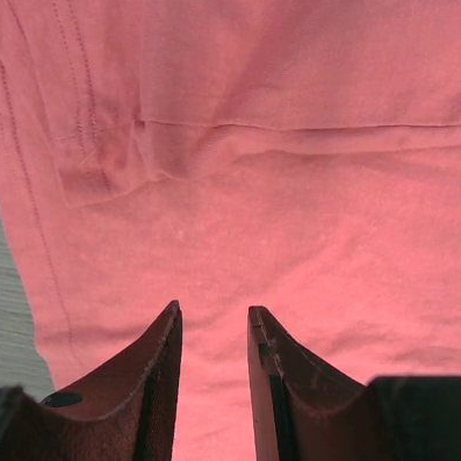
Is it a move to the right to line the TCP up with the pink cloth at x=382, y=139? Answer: Yes.
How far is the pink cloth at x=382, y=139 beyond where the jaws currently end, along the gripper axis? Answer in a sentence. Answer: Along where the gripper points, the separation between its tips and the pink cloth at x=382, y=139 is 7.2 cm.
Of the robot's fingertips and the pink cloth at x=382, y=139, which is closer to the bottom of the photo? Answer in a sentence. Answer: The robot's fingertips are closer to the bottom edge than the pink cloth at x=382, y=139.
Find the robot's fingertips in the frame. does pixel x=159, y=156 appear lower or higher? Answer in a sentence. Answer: Pixel x=159, y=156 is higher in the frame.
